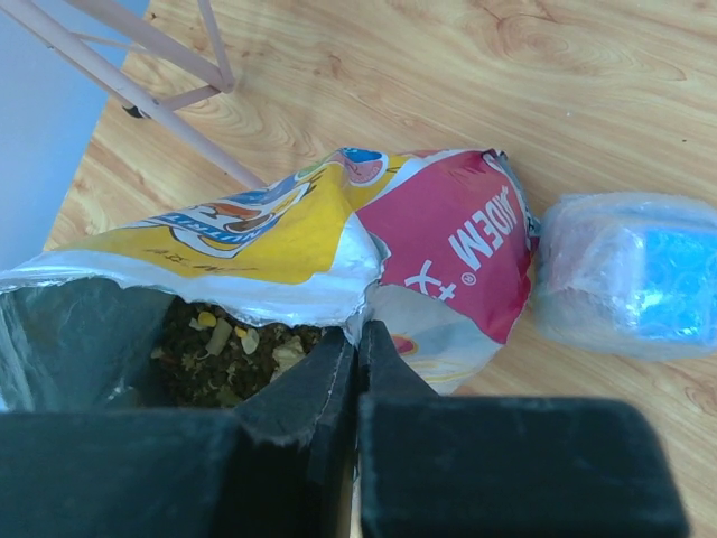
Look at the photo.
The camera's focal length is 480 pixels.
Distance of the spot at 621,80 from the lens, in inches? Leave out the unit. 13.9
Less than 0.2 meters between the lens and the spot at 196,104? no
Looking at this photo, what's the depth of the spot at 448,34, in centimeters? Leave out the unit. 41.8
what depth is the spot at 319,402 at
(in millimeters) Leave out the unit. 82
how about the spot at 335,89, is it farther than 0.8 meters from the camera no
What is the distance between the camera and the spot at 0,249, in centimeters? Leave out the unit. 63.1
